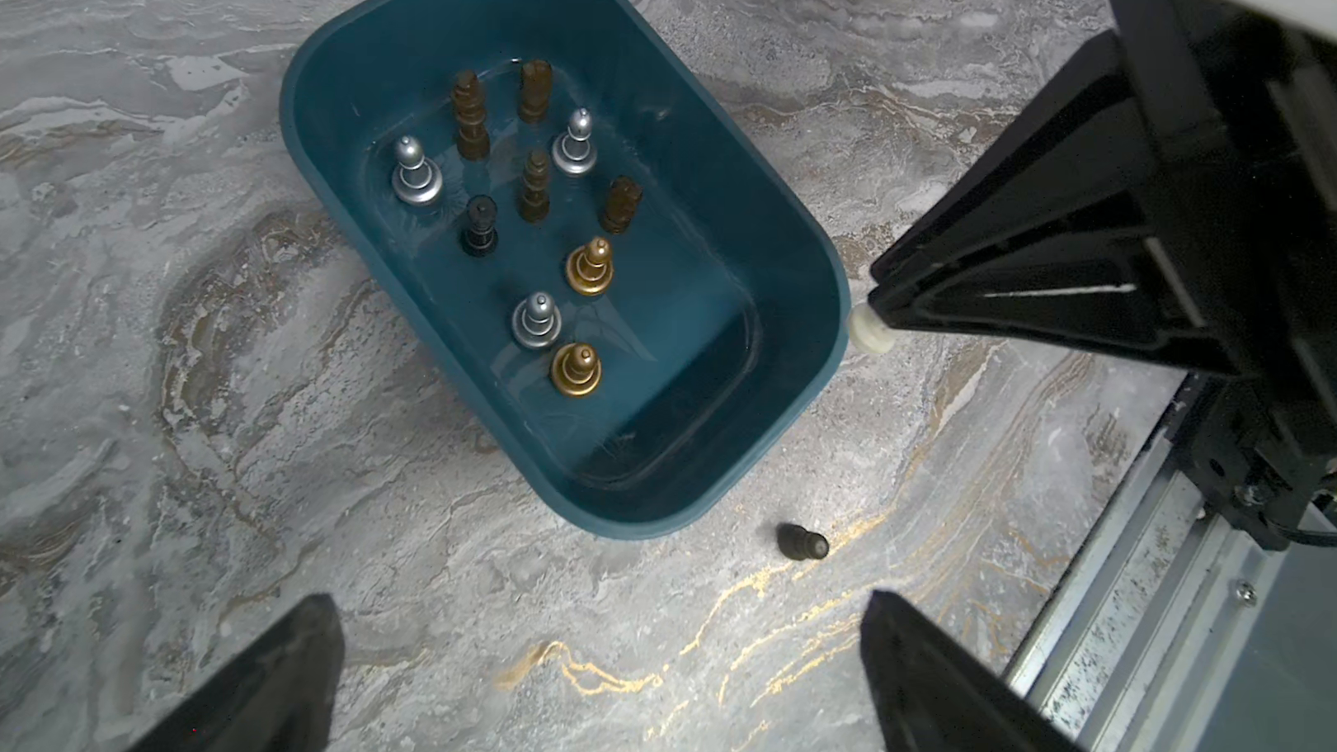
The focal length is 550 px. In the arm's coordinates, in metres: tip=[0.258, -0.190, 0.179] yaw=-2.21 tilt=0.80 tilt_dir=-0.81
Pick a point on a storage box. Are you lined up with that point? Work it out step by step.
Storage box: pixel (736, 223)
Where the gripper would land if lowered straight down: (545, 554)
Gap right in the image ~ 0.090 m
Gap up in the image ~ 0.147 m
Image right, in the arm's axes = (cos(yaw), sin(yaw)) = (cos(-2.21), sin(-2.21)) = (-0.597, -0.803)
Image up, in the arm's axes = (-sin(yaw), cos(yaw)) = (0.803, -0.597)
Move = gap right * image right + gap up * image up = 0.090 * (-0.597, -0.803) + 0.147 * (0.803, -0.597) = (0.064, -0.160) m
Target = tip + move = (0.258, -0.190) + (0.064, -0.160) = (0.322, -0.350) m
Length of the move = sqrt(0.064**2 + (-0.160)**2) = 0.172 m
Lined up (within 0.02 m)? 0.172 >= 0.02, so no
